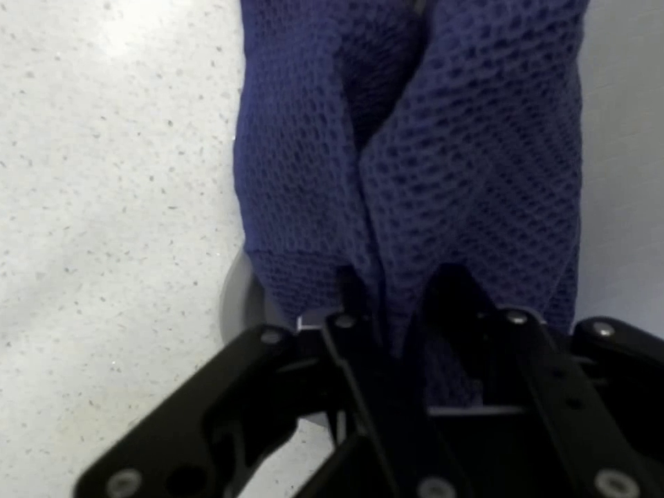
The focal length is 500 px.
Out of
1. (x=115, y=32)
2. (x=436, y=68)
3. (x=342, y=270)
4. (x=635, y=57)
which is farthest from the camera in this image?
(x=635, y=57)

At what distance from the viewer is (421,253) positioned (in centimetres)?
14.7

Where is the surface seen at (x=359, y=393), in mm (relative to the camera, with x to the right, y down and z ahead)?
(5, 27, 93)

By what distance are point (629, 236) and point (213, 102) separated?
20.9 cm

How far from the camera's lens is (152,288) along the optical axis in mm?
242

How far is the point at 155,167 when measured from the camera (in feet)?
0.74

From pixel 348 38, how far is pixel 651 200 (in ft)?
0.60

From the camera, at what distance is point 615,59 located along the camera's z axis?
227 mm

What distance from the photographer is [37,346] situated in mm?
246

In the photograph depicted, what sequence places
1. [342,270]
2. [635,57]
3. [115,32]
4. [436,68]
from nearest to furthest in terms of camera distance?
[436,68] < [342,270] < [115,32] < [635,57]

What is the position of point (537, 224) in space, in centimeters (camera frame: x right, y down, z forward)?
(6.7, -0.8, 17.0)

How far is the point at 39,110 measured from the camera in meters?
0.21

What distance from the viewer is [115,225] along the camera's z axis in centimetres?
23.1

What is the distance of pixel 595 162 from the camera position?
24.0cm

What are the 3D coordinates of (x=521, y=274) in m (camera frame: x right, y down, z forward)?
(0.063, 0.009, 0.173)

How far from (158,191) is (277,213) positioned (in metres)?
0.08

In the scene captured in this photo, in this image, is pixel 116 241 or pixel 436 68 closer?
pixel 436 68

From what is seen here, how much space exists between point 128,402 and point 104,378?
0.02 metres

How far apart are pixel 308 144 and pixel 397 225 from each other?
0.04m

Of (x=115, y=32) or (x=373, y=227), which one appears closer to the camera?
(x=373, y=227)

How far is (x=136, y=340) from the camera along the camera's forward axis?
250 millimetres

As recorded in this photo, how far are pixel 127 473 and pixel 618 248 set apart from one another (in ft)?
0.82

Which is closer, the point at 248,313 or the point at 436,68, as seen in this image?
the point at 436,68
